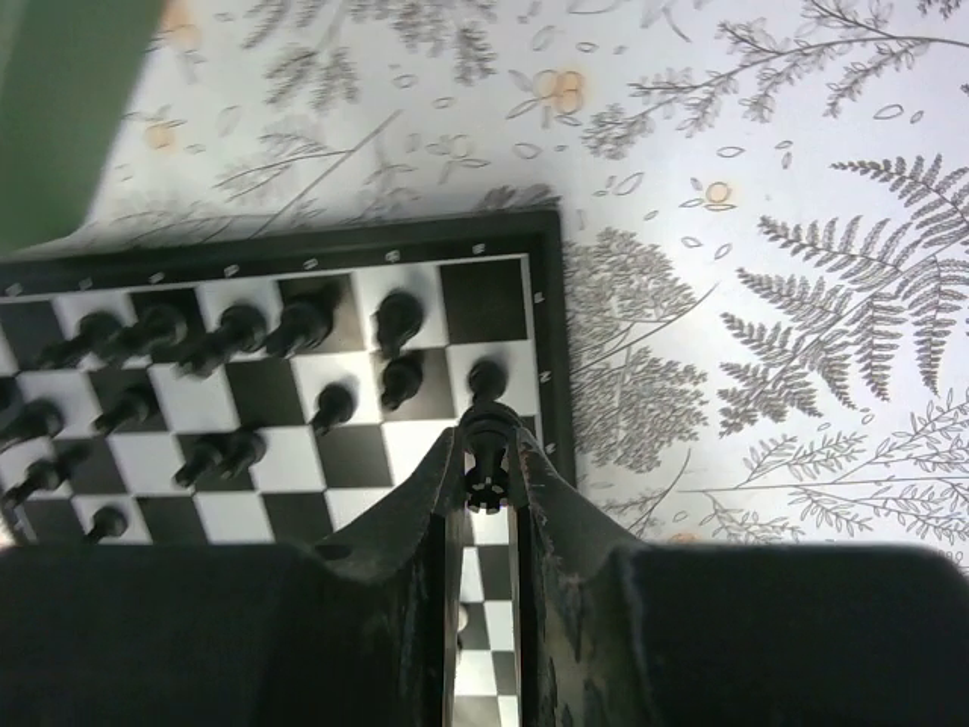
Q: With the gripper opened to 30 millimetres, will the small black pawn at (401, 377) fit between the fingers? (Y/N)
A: Y
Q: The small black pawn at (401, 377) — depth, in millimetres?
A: 228 millimetres
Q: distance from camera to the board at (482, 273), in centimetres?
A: 21.5 centimetres
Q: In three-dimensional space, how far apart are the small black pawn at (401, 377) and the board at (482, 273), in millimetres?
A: 51 millimetres
